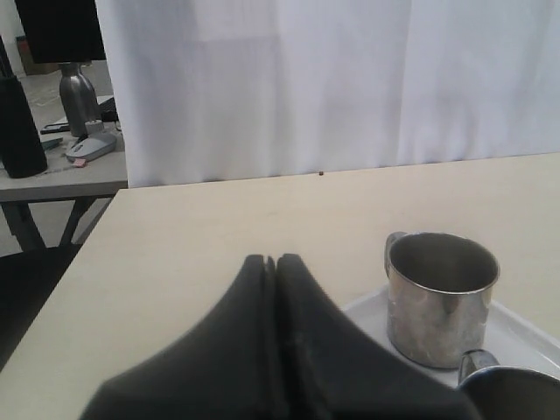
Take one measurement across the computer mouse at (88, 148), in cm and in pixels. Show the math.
Real size ≈ 12.3 cm
Opposite edges: (67, 158), (115, 136)
Apparent size = √((115 − 67)² + (158 − 136)²) = 53 px
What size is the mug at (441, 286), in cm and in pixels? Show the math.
Real size ≈ 10.9 cm
Opposite edges: (440, 367), (442, 233)
Apparent size = √((442 − 440)² + (367 − 233)²) = 134 px
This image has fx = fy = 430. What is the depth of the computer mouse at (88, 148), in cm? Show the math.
Distance = focal length × real size / apparent size = 430 × 12.3 / 53 = 99.8 cm
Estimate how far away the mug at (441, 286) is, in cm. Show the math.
Distance = focal length × real size / apparent size = 430 × 10.9 / 134 = 35.0 cm
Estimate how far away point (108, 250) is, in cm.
55.9
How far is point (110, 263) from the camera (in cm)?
53.2
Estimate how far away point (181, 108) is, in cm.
65.6
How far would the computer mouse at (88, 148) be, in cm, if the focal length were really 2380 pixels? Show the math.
Distance = focal length × real size / apparent size = 2380 × 12.3 / 53 = 552.3 cm
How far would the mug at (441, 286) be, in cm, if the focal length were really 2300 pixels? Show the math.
Distance = focal length × real size / apparent size = 2300 × 10.9 / 134 = 187.1 cm
